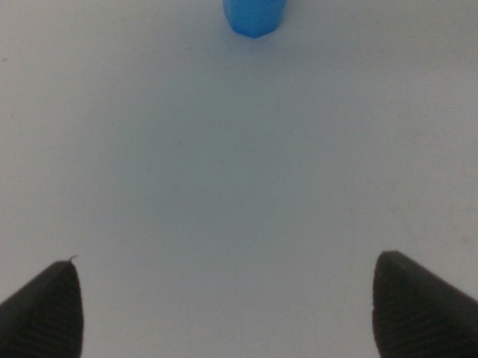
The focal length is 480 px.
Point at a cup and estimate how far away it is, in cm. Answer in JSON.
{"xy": [257, 2], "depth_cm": 34.8}
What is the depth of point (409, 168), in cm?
36.7
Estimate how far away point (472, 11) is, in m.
0.409
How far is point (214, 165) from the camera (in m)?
0.372
